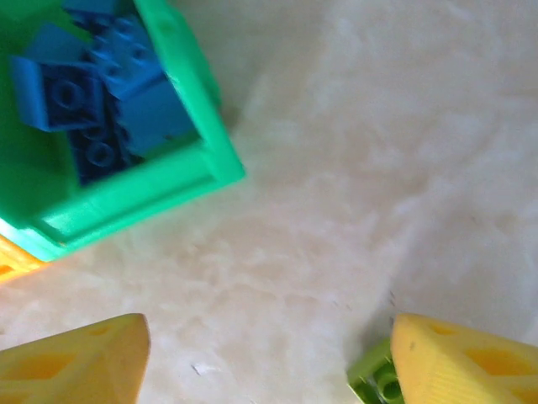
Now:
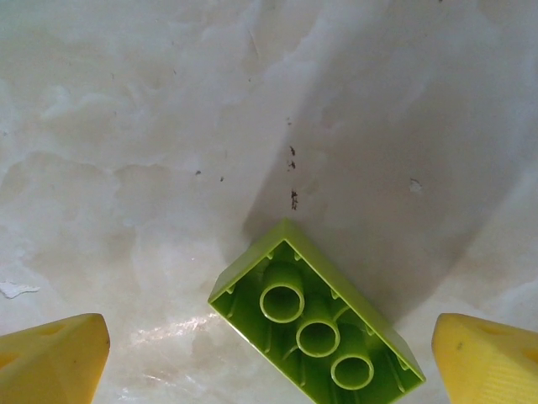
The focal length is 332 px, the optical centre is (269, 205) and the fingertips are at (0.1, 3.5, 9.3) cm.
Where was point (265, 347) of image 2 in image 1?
out of view
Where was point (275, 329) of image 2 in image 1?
out of view
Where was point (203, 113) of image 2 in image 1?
[340, 269]
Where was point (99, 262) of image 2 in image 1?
[264, 354]
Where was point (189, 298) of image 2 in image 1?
[320, 385]
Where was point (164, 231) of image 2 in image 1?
[309, 336]
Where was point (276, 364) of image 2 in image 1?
out of view
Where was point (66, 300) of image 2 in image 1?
[238, 381]
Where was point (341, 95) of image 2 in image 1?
[422, 265]
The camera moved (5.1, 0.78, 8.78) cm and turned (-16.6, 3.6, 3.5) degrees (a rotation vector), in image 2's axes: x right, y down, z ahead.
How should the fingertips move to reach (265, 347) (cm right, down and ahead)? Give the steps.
In image 1: out of view, so can't triangulate
Estimated depth ≈ 10.0 cm
Right of the camera = (x - centre x) × depth / focal length = (265 - 269) × 10.0 / 332 = -0.1 cm
Down from the camera = (y - centre y) × depth / focal length = (347 - 205) × 10.0 / 332 = 4.3 cm
From the fingertips = (right, down, depth) - fingertips = (-0.1, 4.3, 10.0) - (0.1, 3.5, 9.3) = (-0.2, 0.8, 0.7) cm
If I closed now, would that point be between the fingertips? yes
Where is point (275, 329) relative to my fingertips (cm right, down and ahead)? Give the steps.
In image 1: out of view, so can't triangulate
Estimated depth ≈ 10.5 cm
Right of the camera = (x - centre x) × depth / focal length = (275 - 269) × 10.5 / 332 = 0.2 cm
Down from the camera = (y - centre y) × depth / focal length = (329 - 205) × 10.5 / 332 = 3.9 cm
From the fingertips = (right, down, depth) - fingertips = (0.2, 3.9, 10.5) - (0.1, 3.5, 9.3) = (0.1, 0.4, 1.2) cm
If I closed now, would that point be between the fingertips? maybe
